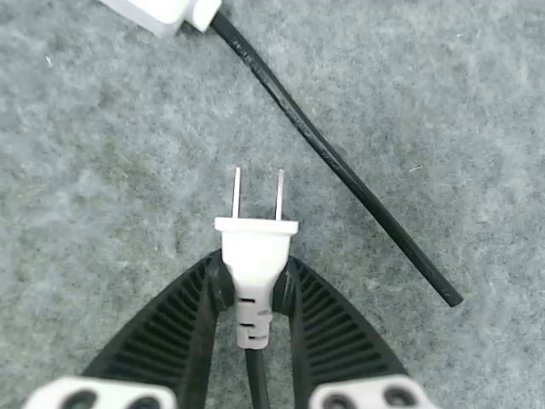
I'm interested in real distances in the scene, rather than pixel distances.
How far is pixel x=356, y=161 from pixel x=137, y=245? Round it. Approx. 3 inches.
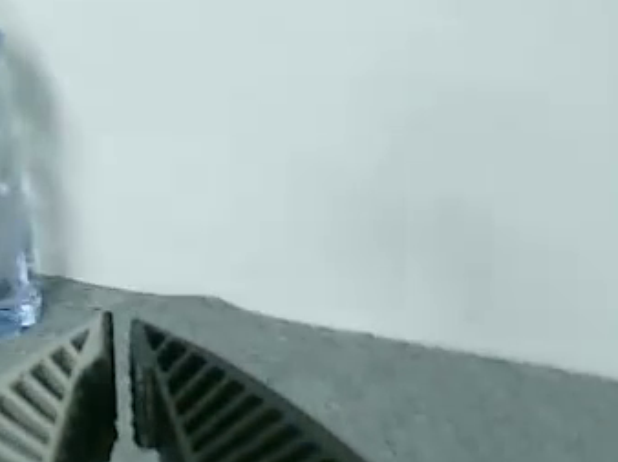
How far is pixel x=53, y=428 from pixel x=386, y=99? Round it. Approx. 15 inches.
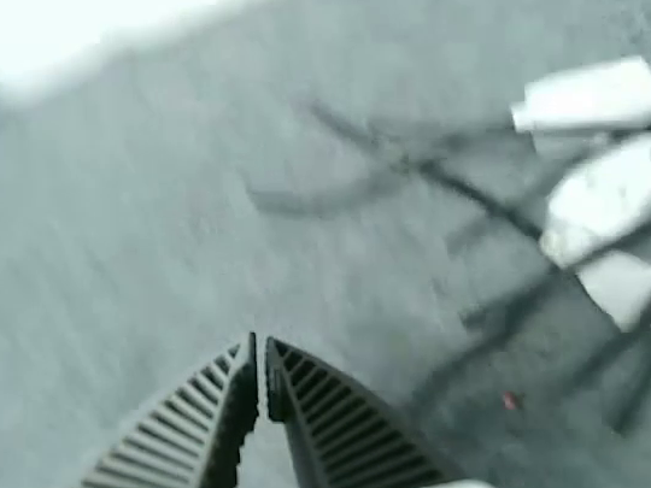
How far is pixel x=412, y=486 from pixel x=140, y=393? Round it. Approx. 7 inches.
